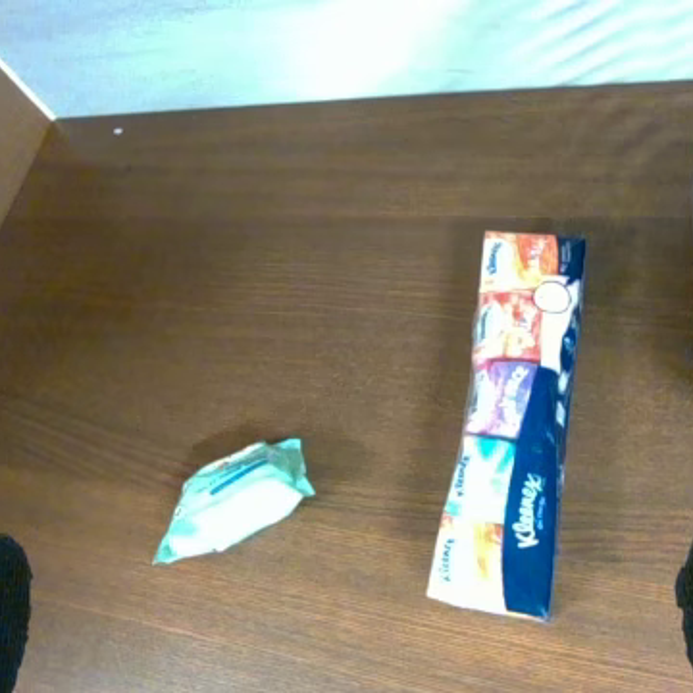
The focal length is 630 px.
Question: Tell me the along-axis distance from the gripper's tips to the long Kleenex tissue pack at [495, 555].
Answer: 21.7 centimeters.

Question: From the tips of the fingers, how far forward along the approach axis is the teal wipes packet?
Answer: 28.8 centimeters.

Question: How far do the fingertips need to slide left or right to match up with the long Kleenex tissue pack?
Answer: 7.2 centimeters right.

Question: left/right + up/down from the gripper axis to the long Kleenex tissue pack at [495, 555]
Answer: 7.2 centimeters right, 20.9 centimeters down.

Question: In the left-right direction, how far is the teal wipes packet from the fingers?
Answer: 9.4 centimeters left.

